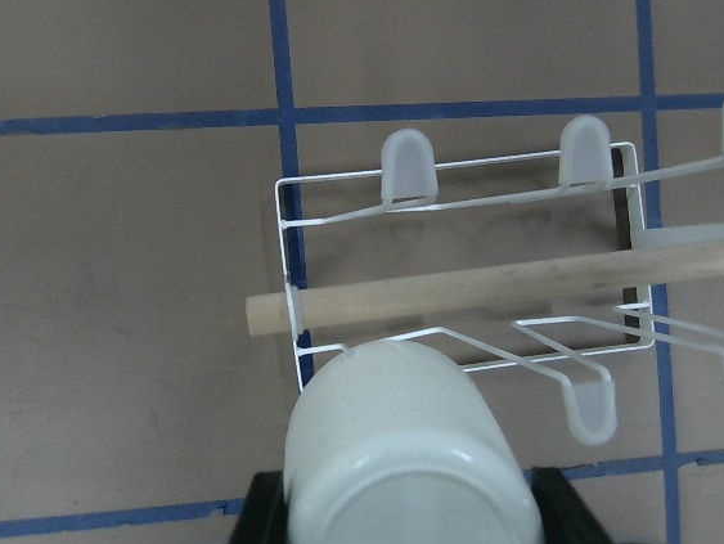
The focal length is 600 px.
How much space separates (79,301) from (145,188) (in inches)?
3.10

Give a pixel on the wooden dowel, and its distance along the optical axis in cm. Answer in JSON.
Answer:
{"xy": [526, 288], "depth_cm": 20.6}

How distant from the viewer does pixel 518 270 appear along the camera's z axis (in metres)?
0.21

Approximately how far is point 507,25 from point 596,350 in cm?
21.6

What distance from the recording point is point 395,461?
131mm

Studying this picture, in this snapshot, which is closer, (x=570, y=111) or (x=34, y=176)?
(x=34, y=176)

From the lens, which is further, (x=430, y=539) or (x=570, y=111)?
(x=570, y=111)

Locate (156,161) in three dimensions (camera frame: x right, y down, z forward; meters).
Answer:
(-0.124, -0.066, 0.361)

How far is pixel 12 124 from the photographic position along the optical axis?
352 millimetres

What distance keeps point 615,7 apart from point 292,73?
0.699 ft

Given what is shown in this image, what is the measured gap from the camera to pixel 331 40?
37.0cm

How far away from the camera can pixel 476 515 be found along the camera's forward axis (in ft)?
0.43

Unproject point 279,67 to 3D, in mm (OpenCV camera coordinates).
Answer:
(-50, -125, 367)

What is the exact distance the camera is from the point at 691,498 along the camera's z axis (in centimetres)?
39.9

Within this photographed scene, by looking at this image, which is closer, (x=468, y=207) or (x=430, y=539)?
(x=430, y=539)

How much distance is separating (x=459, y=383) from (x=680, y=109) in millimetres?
316

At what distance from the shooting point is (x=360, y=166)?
0.37m

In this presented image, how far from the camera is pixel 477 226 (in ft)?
1.25
